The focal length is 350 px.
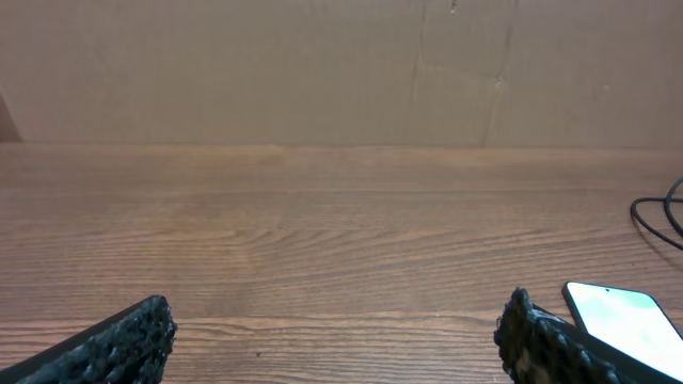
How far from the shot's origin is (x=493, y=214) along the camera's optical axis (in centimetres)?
44.8

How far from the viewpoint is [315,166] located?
0.549 m

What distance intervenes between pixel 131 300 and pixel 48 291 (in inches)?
3.21

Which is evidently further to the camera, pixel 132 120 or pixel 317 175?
pixel 132 120

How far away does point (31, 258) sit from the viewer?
1.160ft

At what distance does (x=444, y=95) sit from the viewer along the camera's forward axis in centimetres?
59.7

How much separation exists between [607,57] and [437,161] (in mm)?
339

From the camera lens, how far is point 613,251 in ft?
1.281

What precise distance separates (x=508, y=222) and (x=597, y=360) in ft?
1.331

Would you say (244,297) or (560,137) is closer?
(244,297)

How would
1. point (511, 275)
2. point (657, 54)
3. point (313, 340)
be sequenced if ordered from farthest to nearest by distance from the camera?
point (657, 54)
point (511, 275)
point (313, 340)

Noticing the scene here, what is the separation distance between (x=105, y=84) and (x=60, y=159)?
0.459 ft

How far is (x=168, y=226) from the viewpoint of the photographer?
0.406 m

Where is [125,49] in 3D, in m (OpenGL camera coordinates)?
(-0.341, 0.226, -0.539)

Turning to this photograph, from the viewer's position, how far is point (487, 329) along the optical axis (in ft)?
0.969

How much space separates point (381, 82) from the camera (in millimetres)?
582

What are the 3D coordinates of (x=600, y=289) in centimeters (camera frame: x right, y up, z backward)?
(24.6, -9.2, -32.6)
